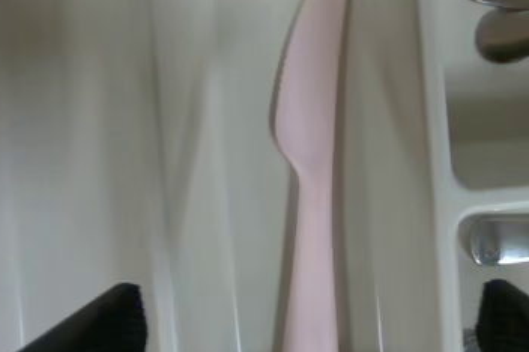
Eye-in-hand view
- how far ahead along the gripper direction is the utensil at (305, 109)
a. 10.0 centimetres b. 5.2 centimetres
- a
